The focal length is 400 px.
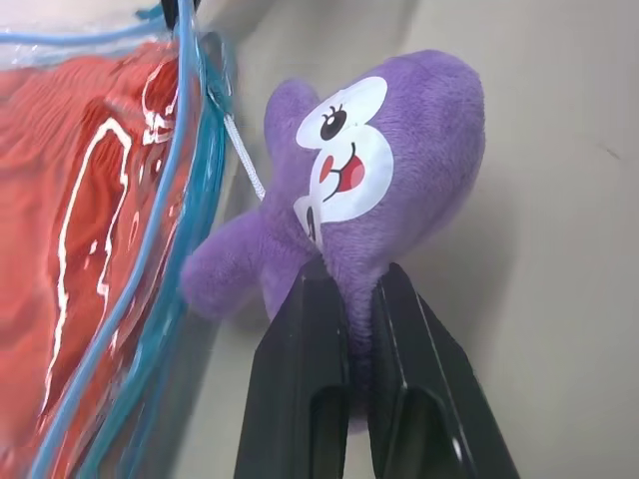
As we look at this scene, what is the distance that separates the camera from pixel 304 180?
100 mm

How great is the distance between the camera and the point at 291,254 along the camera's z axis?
113mm

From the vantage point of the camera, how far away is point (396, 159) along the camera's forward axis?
0.267 feet

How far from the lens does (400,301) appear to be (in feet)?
0.228

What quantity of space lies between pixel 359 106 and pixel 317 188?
0.022 meters

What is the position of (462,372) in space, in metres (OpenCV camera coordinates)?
(0.022, 0.021, 0.061)

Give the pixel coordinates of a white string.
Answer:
(244, 158)

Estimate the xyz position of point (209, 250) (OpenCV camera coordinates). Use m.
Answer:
(-0.036, 0.003, 0.130)

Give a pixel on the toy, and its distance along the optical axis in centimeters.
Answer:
(388, 171), 8.1 centimeters

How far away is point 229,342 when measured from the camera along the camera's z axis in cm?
16.0

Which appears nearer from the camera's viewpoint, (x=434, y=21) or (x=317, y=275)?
(x=317, y=275)

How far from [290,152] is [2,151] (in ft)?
0.467

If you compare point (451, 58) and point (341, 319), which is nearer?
point (341, 319)

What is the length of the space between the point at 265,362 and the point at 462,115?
64mm

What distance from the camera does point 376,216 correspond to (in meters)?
0.080

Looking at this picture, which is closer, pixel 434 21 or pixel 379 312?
pixel 379 312

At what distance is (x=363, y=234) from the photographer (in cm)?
8.0

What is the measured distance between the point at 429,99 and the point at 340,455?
72mm

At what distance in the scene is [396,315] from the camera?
67mm
